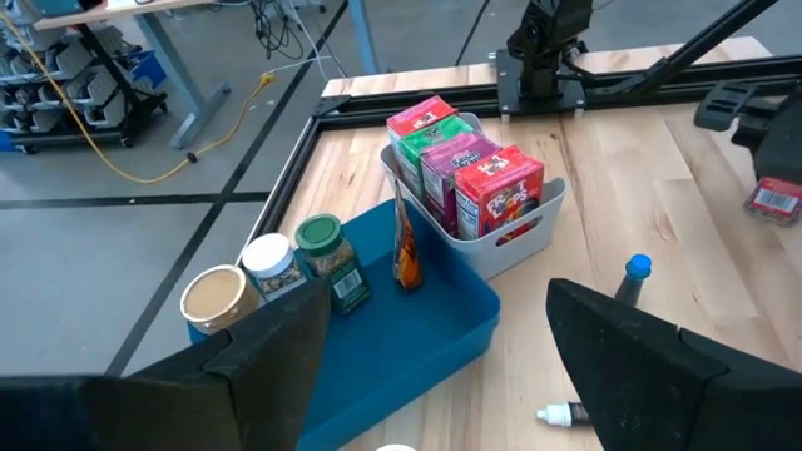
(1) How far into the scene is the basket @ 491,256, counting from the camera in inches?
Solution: 16.0 inches, roughly.
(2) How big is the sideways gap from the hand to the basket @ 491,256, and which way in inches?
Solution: Something like 3.0 inches to the right.
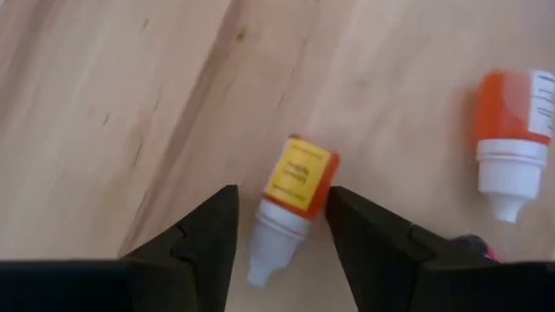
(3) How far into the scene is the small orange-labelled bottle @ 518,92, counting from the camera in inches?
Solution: 3.8 inches, roughly.
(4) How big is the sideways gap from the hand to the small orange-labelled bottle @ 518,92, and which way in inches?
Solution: Something like 2.8 inches to the right.
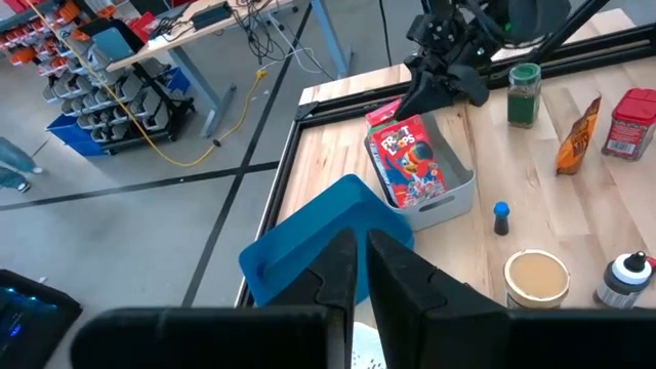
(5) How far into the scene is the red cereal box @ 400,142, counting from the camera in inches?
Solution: 18.4 inches, roughly.
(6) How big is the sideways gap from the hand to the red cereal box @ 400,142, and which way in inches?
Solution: Something like 3.4 inches to the right.
